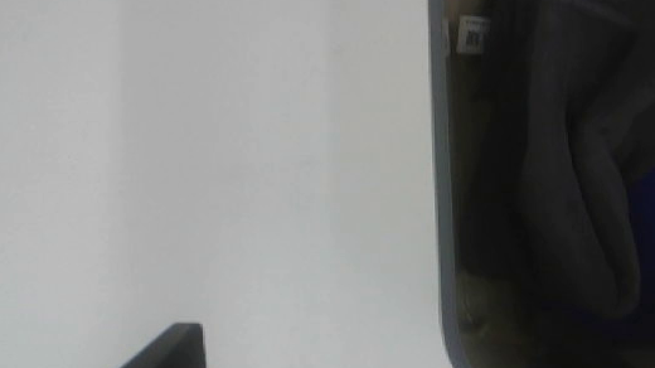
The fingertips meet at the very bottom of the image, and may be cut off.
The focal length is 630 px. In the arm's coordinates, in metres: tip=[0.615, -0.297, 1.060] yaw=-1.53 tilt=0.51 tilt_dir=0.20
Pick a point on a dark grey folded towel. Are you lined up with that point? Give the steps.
Dark grey folded towel: at (595, 185)
Where the gripper would land: (388, 311)
Offset right in the image ≈ 0.103 m
Offset up in the image ≈ 0.066 m
Image right, in the arm's axes = (cos(yaw), sin(yaw)) = (cos(-1.53), sin(-1.53)) = (0.041, -0.999)
Image up, in the arm's axes = (-sin(yaw), cos(yaw)) = (0.999, 0.041)
Move = offset right · image right + offset up · image up = 0.103 · (0.041, -0.999) + 0.066 · (0.999, 0.041) = (0.070, -0.100) m
Target = tip + move = (0.615, -0.297) + (0.070, -0.100) = (0.685, -0.397) m
Length of the move = √(0.070² + (-0.100)²) = 0.122 m
Lined up (within 0.02 m)? 0.122 ≥ 0.02, so no
